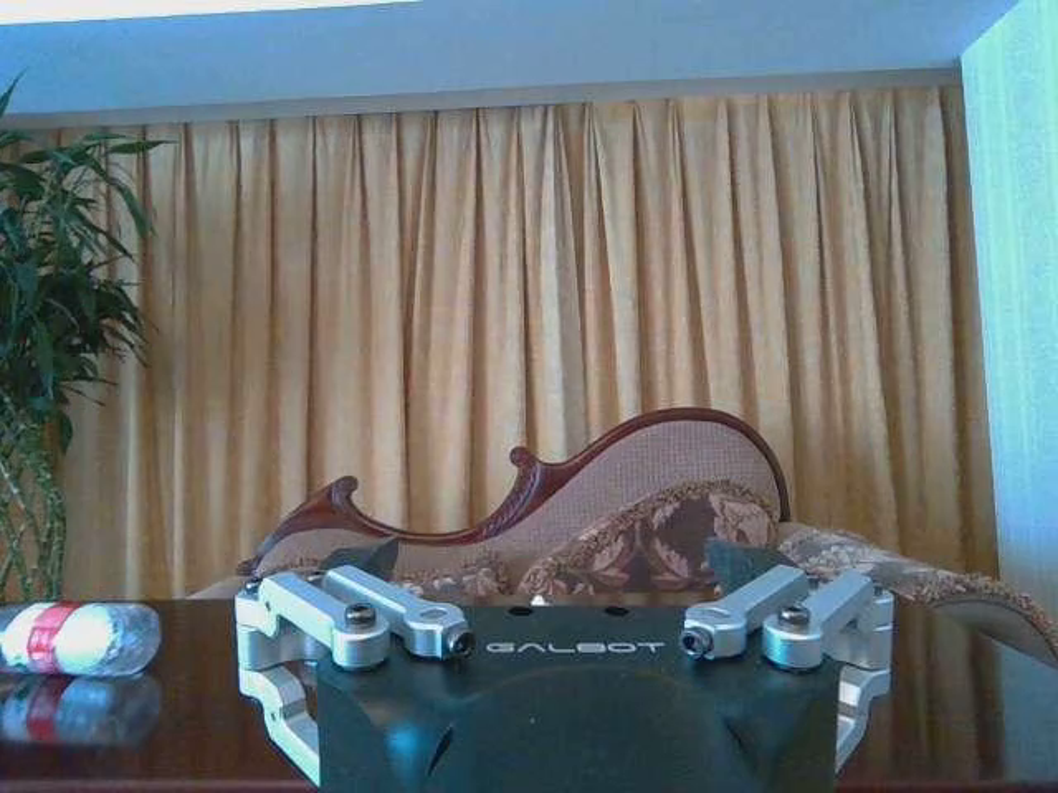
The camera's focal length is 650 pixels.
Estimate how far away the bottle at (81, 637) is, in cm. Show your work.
Physical size ≈ 6.7 cm
Edges: (81, 603), (81, 676)
Apparent size = 676 - 603 = 73 px
Depth = focal length * physical size / apparent size = 650 * 6.7 / 73 = 59.7 cm
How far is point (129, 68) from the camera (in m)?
2.166
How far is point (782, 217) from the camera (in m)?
2.615
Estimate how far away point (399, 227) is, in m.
2.619
